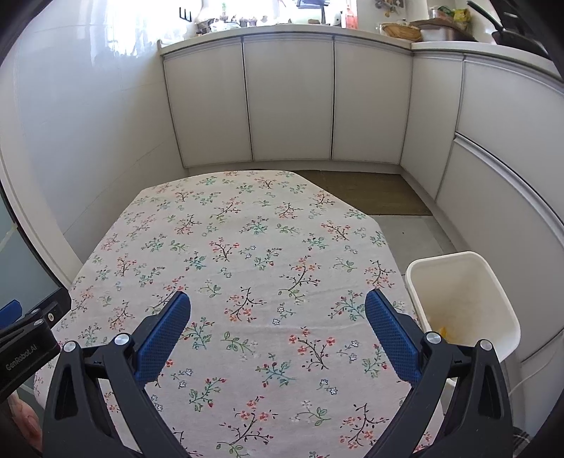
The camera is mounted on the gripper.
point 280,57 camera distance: 718 mm.
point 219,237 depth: 378 mm.
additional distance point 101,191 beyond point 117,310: 255 mm.
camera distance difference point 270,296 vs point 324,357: 68 mm.
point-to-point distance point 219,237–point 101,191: 497 mm.
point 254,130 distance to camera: 960 mm.
